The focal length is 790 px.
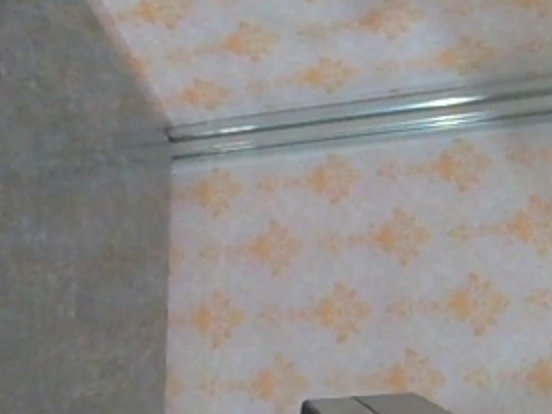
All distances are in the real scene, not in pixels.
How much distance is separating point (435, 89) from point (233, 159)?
21.5 centimetres

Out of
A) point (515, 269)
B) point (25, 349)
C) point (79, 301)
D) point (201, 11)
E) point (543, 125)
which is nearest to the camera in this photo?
point (25, 349)

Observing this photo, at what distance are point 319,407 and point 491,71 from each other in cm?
71.4

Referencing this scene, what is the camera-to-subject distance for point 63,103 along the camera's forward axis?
535 mm

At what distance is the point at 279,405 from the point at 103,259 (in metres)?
0.266

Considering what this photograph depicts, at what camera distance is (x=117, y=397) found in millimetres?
581

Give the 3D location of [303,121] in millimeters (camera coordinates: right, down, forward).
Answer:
(25, -88, 850)

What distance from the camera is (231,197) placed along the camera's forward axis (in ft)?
2.800

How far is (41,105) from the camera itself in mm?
499

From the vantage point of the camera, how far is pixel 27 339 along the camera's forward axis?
1.454 ft

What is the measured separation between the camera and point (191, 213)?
85.3 centimetres

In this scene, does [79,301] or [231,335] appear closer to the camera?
[79,301]

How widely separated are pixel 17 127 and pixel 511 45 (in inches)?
19.18

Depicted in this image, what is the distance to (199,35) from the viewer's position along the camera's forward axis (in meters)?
0.729

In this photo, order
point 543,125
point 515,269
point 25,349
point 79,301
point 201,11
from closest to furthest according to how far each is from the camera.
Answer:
point 25,349 → point 79,301 → point 201,11 → point 515,269 → point 543,125

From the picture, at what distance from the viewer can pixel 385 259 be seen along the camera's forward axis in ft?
2.622

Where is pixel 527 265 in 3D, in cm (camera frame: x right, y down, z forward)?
(22.9, 5.6, 77.7)

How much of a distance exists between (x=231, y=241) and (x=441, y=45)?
27.4 cm

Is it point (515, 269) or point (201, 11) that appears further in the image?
point (515, 269)

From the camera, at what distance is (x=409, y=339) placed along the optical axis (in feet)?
2.505

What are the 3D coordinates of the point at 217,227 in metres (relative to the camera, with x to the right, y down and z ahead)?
(-0.064, 0.022, 0.842)

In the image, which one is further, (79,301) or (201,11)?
(201,11)

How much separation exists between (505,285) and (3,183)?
1.651 feet
